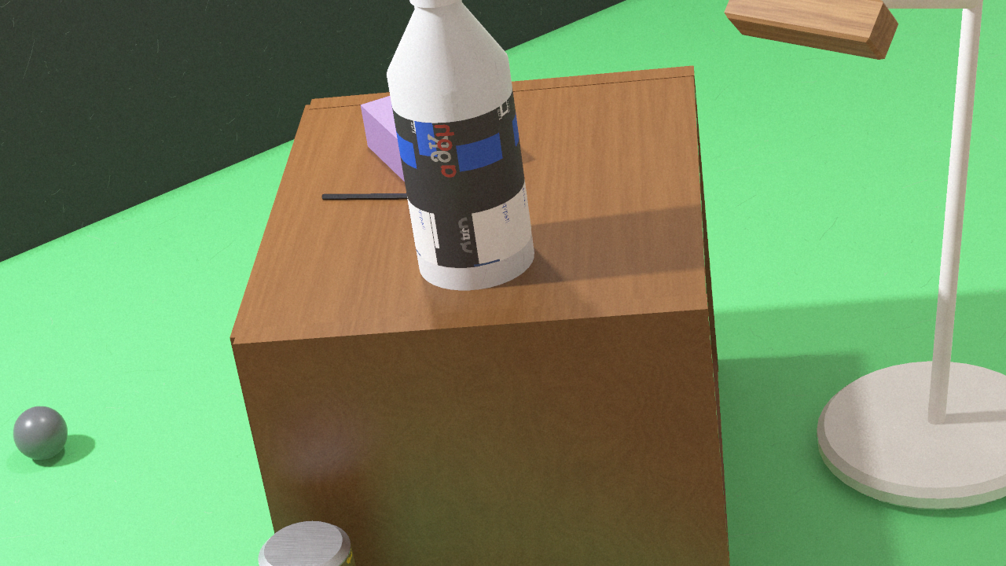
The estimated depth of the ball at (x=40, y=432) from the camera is 1.45 meters.
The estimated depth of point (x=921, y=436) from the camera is 1.34 meters.
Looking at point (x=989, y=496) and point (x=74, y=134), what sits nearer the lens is point (x=989, y=496).
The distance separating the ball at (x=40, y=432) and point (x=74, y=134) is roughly 0.39 meters.
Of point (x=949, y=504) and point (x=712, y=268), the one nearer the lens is point (x=949, y=504).
